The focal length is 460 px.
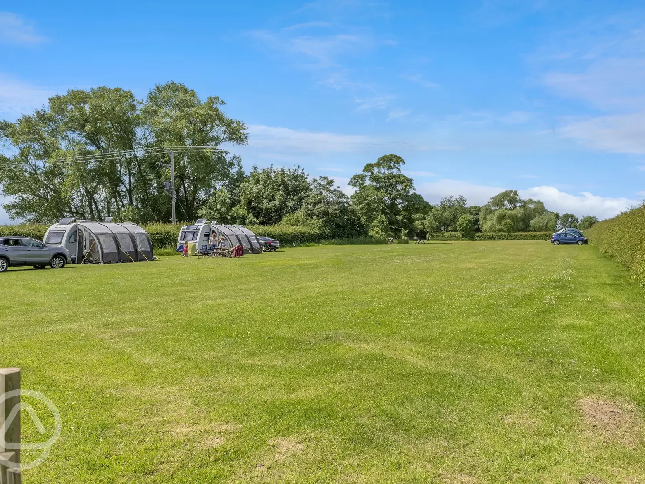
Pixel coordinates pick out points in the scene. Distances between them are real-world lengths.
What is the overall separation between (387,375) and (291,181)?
161 feet

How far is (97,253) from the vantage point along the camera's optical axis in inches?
993

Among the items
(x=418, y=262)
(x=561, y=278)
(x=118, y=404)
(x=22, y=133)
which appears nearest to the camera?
(x=118, y=404)

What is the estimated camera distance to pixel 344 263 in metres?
23.6

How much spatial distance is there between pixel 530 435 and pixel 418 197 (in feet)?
196

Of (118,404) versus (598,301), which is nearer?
(118,404)

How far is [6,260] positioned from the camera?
769 inches

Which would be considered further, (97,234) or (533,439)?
(97,234)

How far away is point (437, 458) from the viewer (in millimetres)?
3955

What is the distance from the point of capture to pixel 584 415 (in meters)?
4.77

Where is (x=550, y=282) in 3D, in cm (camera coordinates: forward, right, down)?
(1469, 724, 129)

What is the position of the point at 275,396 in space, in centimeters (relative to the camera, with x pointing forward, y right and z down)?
(529, -54, 176)

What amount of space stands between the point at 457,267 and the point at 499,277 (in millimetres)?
4398

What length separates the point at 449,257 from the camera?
2850 centimetres

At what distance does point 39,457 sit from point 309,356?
11.9 feet

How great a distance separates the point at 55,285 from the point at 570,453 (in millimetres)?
14955

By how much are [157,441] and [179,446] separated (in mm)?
241

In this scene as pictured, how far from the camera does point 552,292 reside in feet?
40.8

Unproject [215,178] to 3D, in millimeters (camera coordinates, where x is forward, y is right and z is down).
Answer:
(56211, -12957, -7690)

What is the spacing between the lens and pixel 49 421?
4.70m

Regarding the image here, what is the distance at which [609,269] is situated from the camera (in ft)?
61.6

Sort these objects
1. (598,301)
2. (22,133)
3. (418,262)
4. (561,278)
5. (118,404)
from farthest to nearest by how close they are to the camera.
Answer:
(22,133) > (418,262) > (561,278) > (598,301) > (118,404)

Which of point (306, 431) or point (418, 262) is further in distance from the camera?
point (418, 262)
